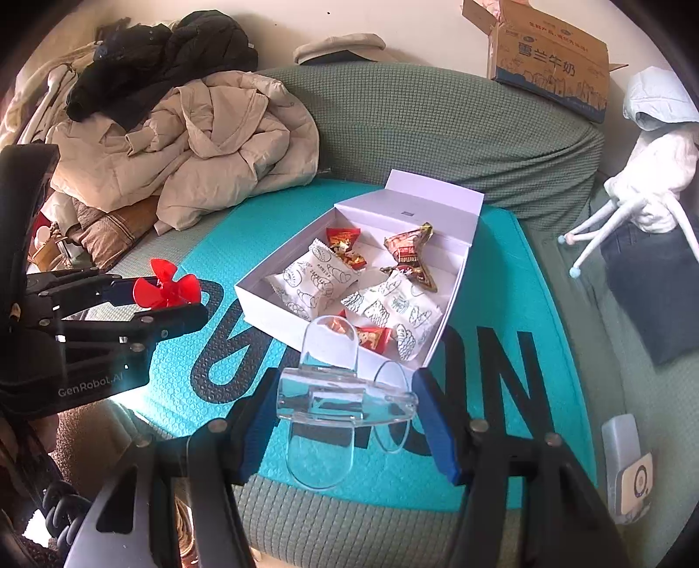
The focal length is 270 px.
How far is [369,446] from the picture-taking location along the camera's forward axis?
0.722ft

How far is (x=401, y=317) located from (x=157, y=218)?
614 millimetres

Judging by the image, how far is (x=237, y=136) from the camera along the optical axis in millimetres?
512

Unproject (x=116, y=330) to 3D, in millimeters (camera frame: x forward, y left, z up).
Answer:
(91, 109, -13)

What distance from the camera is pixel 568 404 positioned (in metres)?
0.217

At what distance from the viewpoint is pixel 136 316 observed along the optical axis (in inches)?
4.38

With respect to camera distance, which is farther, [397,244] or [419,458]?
[397,244]

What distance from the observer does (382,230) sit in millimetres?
397

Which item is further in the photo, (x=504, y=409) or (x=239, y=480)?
(x=504, y=409)

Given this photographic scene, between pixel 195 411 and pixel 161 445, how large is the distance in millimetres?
214

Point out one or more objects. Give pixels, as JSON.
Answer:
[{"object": "clear clip", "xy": [332, 393]}]

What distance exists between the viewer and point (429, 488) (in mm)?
187

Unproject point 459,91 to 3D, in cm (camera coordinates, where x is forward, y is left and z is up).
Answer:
(40.3, -23.9, 44.8)

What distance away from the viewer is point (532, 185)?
0.478 m

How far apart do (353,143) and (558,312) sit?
0.575 m

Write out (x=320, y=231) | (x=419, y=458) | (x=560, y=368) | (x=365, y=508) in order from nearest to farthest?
(x=365, y=508) → (x=419, y=458) → (x=560, y=368) → (x=320, y=231)

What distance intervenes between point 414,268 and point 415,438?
206 millimetres

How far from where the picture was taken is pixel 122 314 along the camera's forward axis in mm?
324
